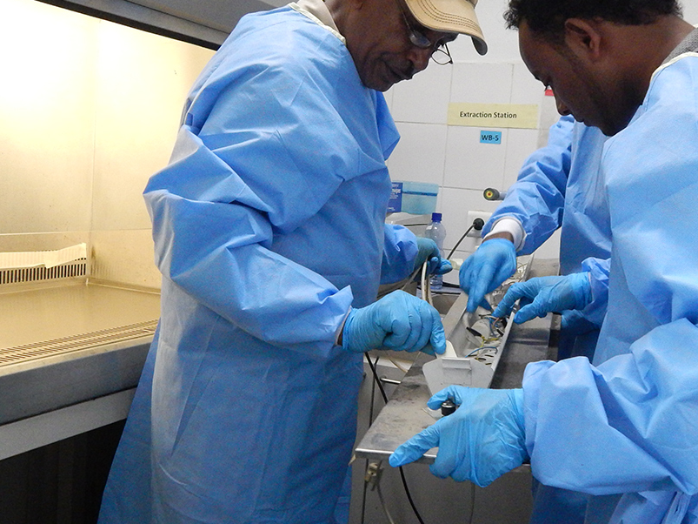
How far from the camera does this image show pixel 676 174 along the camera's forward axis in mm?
670

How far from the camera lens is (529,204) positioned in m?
1.87

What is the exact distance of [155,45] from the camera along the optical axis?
1832 millimetres

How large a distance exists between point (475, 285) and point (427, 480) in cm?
84

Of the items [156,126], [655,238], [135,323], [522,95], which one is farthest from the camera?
[522,95]

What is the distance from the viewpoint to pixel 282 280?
40.8 inches

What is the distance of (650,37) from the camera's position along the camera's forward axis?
0.90 meters

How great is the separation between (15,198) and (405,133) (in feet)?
5.32

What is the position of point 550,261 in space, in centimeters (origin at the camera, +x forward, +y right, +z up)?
(247, 74, 0)

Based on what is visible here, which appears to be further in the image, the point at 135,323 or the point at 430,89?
the point at 430,89

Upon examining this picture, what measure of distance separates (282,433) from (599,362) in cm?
55

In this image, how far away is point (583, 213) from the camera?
5.11 feet

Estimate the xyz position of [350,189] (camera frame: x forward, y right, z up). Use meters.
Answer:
(1.21, 0.00, 0.13)

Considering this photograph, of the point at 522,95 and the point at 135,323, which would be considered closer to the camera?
the point at 135,323

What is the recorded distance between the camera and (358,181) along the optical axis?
1225 mm

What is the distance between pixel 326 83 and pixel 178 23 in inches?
17.9

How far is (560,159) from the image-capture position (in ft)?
6.31

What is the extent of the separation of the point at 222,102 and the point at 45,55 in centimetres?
90

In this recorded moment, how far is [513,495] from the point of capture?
1992 millimetres

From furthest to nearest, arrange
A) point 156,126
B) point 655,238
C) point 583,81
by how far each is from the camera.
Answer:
point 156,126 → point 583,81 → point 655,238

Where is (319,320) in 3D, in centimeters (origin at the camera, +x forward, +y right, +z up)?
(104, -4, -9)

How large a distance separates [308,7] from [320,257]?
1.51 ft

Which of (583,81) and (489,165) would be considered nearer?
(583,81)
